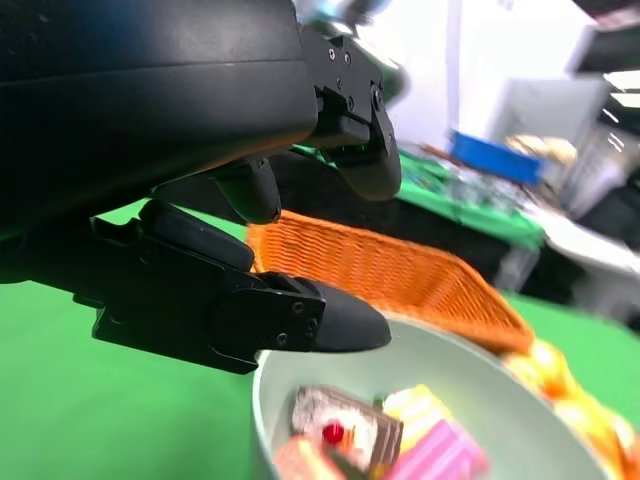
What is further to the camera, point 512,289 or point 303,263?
point 512,289

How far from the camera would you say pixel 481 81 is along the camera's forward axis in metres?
1.962

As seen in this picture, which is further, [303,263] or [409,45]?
[409,45]

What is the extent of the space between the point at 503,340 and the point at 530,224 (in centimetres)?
82.9

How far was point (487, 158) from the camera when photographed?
1.078 metres

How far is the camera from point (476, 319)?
0.443m

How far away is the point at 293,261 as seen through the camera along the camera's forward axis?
48.3cm

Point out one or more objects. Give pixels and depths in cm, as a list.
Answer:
- blue box [490, 156]: 107.5 cm

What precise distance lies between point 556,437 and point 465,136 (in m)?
0.975

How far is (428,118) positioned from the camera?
208.1cm

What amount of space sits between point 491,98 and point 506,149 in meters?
1.142

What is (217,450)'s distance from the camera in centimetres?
25.6

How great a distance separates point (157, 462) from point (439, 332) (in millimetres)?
211

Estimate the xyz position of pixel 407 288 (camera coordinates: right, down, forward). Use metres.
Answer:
(0.104, 0.061, 0.506)

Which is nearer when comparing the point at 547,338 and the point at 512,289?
the point at 547,338

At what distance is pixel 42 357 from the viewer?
277 mm

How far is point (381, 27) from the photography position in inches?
75.93

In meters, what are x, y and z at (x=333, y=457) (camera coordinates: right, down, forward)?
(0.004, 0.121, 0.217)
